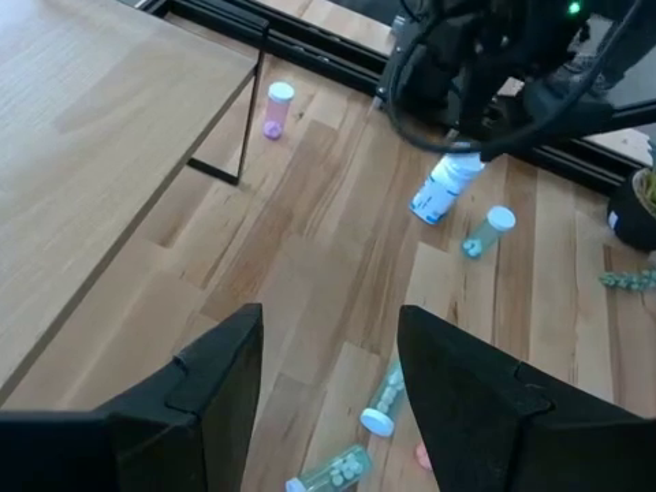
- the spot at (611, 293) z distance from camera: 0.507 metres
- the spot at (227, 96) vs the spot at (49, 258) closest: the spot at (49, 258)
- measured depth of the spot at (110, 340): 0.342 metres
